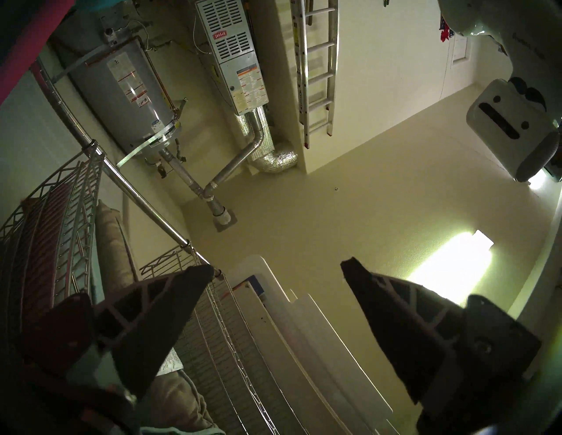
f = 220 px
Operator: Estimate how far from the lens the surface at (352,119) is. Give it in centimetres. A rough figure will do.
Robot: 270 centimetres
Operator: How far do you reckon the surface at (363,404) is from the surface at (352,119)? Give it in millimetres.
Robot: 2905 millimetres
